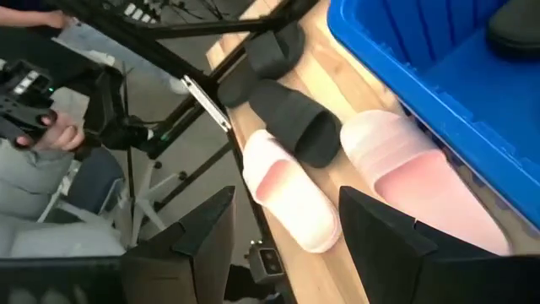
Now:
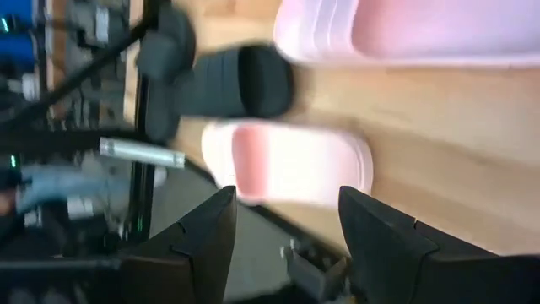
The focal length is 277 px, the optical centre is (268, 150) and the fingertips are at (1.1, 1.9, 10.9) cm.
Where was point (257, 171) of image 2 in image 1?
[271, 189]
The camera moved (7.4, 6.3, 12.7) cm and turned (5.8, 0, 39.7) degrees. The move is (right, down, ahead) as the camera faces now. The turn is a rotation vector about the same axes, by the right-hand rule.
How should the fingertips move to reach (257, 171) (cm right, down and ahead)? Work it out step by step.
Match in image 1: (271, 189)
Lens distortion: small
Without the rotation = (271, 189) rotated by (-5.8, 0, -39.7) degrees = (305, 205)
Shift in x = 305 − 257 = 48 px
Pixels from centre = 305 − 268 = 37 px
Depth = (focal length × move right − pixels from centre × move ahead) ÷ shift = (277 × 7.4 − 37 × 12.7) ÷ 48 = (2049.8 − 469.9) ÷ 48 = 1579.9 ÷ 48 = 32.9 cm
Right of the camera = (x − centre x) × depth ÷ focal length = (257 − 268) × 32.9 ÷ 277 = -1.3 cm
Down from the camera = (y − centre y) × depth ÷ focal length = (171 − 150) × 32.9 ÷ 277 = 2.5 cm
Offset = (right, down, depth) − fingertips = (-1.3, 2.5, 32.9) − (1.1, 1.9, 10.9) = (-2.4, 0.6, 22.0) cm
If I closed now, would that point be between the fingertips? no
